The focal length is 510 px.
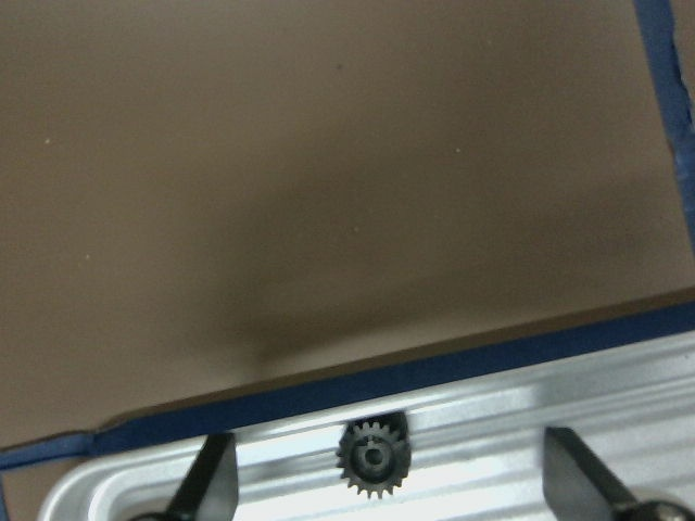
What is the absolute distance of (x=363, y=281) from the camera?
158 millimetres

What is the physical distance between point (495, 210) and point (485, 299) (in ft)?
0.090

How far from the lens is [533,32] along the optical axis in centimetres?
15.2

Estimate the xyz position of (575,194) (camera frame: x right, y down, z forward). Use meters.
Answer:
(0.067, -0.020, 0.151)

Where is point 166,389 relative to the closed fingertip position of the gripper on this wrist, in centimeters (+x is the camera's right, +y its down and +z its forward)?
(-7.2, -1.5, 0.5)

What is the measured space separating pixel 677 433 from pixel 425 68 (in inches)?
5.21

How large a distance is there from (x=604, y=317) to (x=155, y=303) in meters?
0.140

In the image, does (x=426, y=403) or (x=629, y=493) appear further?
(x=426, y=403)

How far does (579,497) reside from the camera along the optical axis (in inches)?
4.84

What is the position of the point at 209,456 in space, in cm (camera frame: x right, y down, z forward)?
(-3.6, 5.0, 12.9)

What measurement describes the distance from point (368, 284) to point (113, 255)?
8.5 centimetres

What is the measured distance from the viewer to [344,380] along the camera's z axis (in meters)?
0.159

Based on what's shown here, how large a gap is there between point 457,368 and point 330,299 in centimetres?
4.5

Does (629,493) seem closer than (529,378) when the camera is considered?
Yes

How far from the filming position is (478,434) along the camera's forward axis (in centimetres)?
15.4

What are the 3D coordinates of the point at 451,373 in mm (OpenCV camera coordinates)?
(31, 35, 156)

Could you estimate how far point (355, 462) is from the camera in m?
0.147

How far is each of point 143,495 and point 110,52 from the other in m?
0.146

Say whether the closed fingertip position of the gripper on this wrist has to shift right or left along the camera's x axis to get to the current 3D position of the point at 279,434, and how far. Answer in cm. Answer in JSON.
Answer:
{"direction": "left", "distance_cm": 3.3}

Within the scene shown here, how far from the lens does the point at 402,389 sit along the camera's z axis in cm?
15.7

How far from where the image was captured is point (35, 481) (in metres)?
0.171

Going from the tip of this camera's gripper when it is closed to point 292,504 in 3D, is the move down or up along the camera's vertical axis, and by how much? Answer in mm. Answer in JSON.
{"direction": "down", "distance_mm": 20}

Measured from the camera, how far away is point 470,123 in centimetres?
15.4

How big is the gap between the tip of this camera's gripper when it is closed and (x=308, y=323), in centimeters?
4.5
